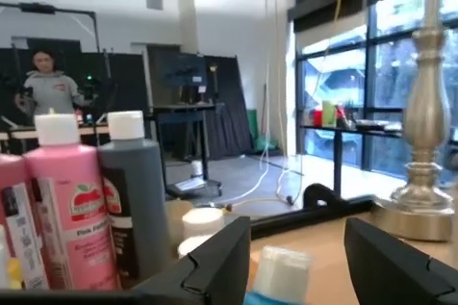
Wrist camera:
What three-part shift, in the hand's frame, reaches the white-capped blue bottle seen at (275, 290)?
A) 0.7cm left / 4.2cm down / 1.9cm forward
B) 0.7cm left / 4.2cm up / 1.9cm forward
A)
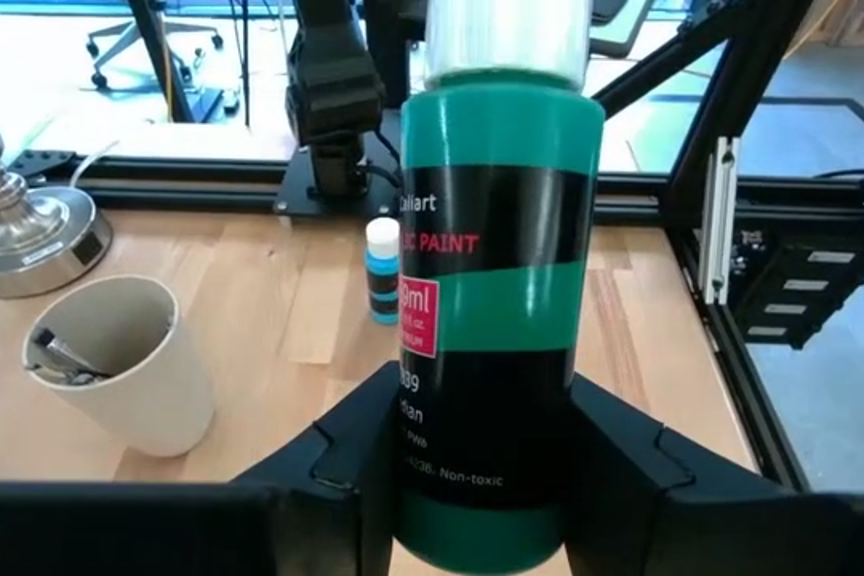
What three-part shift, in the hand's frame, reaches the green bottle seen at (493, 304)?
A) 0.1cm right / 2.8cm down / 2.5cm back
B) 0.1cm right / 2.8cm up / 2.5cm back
B)
